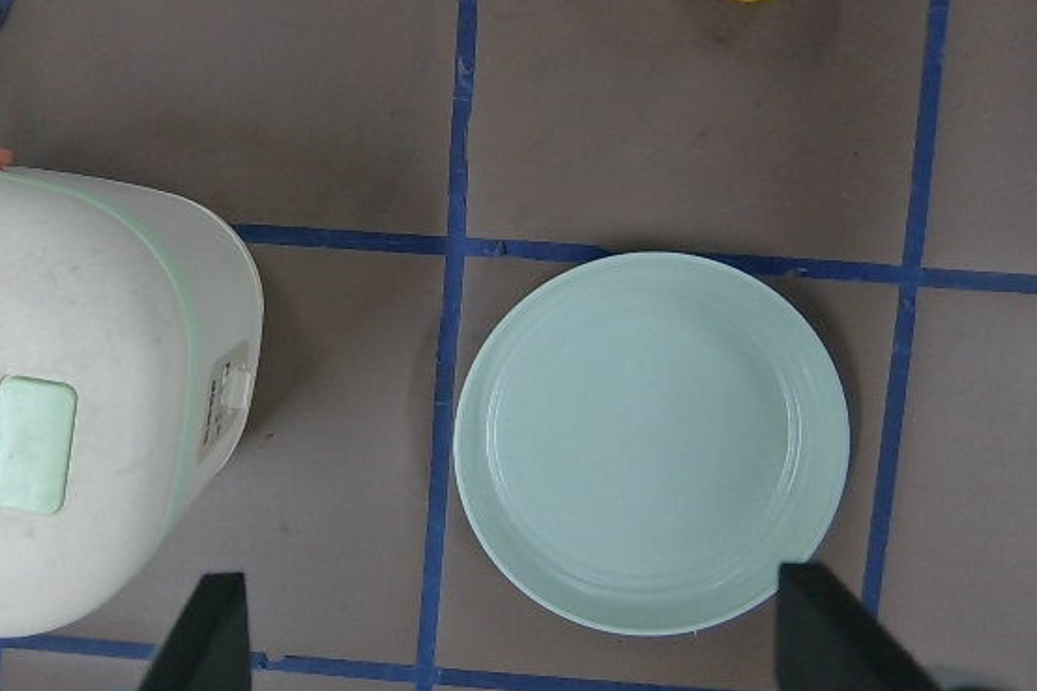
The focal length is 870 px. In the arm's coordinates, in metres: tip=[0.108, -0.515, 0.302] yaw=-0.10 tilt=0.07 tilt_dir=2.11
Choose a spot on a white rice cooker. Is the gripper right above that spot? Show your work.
White rice cooker: pixel (49, 328)
Spot straight below the gripper: (493, 366)
Error right in the image ≈ -0.147 m
Error up in the image ≈ 0.039 m
Image right, in the arm's axes = (cos(yaw), sin(yaw)) = (cos(-0.10), sin(-0.10)) = (0.995, -0.100)
Image up, in the arm's axes = (-sin(yaw), cos(yaw)) = (0.100, 0.995)
Move = error right × image right + error up × image up = -0.147 × (0.995, -0.100) + 0.039 × (0.100, 0.995) = (-0.142, 0.054) m
Target = tip + move = (0.108, -0.515) + (-0.142, 0.054) = (-0.034, -0.461) m
Distance to move = √((-0.142)² + 0.054²) = 0.152 m
Lined up (within 0.02 m)? 0.152 ≥ 0.02, so no
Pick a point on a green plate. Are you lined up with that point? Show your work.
Green plate: pixel (652, 426)
Spot straight below the gripper: (493, 366)
Error right in the image ≈ 0.084 m
Error up in the image ≈ -0.035 m
Image right, in the arm's axes = (cos(yaw), sin(yaw)) = (cos(-0.10), sin(-0.10)) = (0.995, -0.100)
Image up, in the arm's axes = (-sin(yaw), cos(yaw)) = (0.100, 0.995)
Move = error right × image right + error up × image up = 0.084 × (0.995, -0.100) + (-0.035) × (0.100, 0.995) = (0.080, -0.043) m
Target = tip + move = (0.108, -0.515) + (0.080, -0.043) = (0.188, -0.558) m
Distance to move = √(0.080² + (-0.043)²) = 0.091 m
Lined up (within 0.02 m)? 0.091 ≥ 0.02, so no
